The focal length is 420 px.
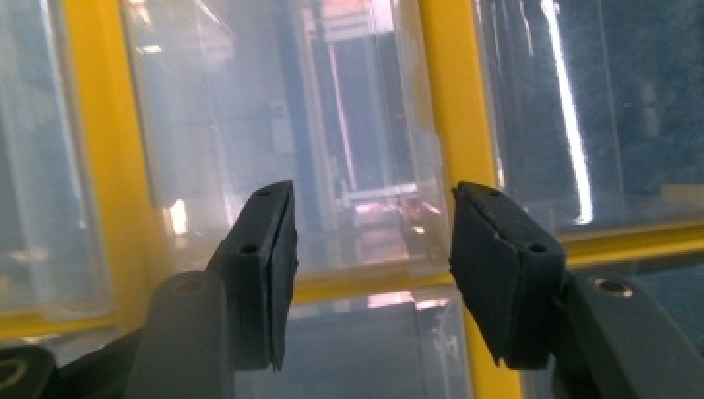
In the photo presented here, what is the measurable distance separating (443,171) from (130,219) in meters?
0.084

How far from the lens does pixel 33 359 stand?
5.5 cm

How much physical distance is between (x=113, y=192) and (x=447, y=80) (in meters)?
0.093

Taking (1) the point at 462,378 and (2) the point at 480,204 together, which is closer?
(2) the point at 480,204

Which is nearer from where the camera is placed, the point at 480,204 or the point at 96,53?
the point at 480,204

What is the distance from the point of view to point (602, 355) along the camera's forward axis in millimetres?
54

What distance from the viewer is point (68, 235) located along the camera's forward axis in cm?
11.1

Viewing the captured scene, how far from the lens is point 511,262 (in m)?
0.069

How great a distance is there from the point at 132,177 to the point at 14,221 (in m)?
0.044

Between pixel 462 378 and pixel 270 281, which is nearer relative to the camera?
pixel 270 281

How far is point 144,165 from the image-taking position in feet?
0.351

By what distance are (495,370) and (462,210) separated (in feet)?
0.149

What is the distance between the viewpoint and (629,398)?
0.157ft

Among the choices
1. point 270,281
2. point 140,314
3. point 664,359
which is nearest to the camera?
point 664,359

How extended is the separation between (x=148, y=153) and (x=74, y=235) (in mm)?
32

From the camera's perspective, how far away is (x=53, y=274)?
4.43 inches

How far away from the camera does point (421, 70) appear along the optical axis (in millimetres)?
112

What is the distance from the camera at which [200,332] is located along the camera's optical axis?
5.7cm

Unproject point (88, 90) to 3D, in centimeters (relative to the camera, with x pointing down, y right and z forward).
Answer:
(-2.9, -7.0, 10.8)

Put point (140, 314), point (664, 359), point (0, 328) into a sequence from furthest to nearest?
point (0, 328) → point (140, 314) → point (664, 359)

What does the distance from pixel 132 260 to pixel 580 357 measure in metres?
0.105

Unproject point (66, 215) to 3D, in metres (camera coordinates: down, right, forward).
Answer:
(0.004, -0.077, 0.110)

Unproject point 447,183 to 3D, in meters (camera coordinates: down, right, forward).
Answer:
(-0.004, 0.022, 0.099)
